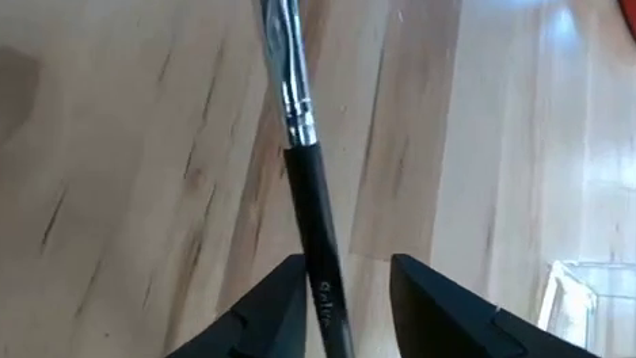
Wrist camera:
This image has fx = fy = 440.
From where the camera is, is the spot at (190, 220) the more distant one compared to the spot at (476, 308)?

yes

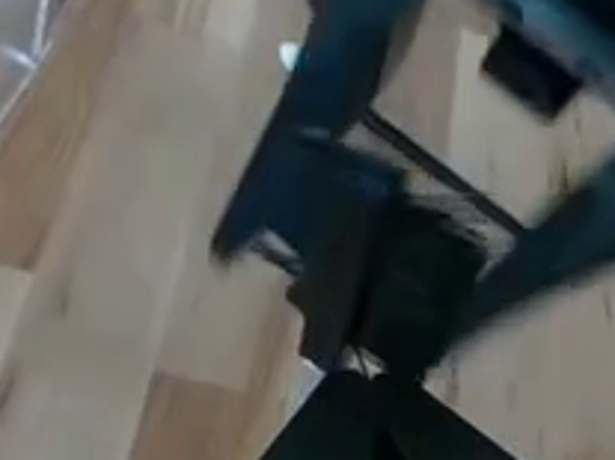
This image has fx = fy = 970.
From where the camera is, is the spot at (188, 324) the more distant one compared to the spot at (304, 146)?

yes

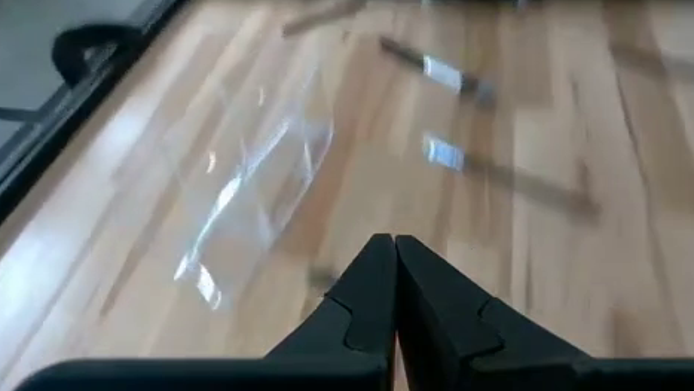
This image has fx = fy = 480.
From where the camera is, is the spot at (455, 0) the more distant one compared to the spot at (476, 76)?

yes

